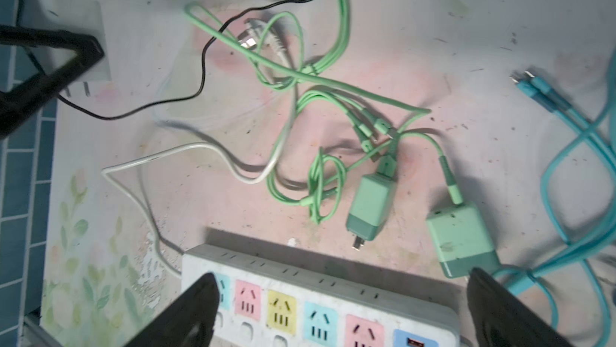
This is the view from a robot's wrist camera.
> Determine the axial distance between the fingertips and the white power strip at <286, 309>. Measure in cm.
~8.8 centimeters
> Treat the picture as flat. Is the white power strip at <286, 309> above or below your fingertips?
Below
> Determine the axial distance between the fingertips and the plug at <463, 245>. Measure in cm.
~7.4 centimeters
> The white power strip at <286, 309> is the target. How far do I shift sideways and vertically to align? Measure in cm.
Left: 4.9 centimeters, then down: 15.9 centimeters
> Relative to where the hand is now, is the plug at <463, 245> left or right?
Right
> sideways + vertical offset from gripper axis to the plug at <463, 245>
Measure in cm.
Right: 9.5 centimeters, then down: 6.4 centimeters
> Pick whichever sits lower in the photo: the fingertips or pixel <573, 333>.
Pixel <573, 333>
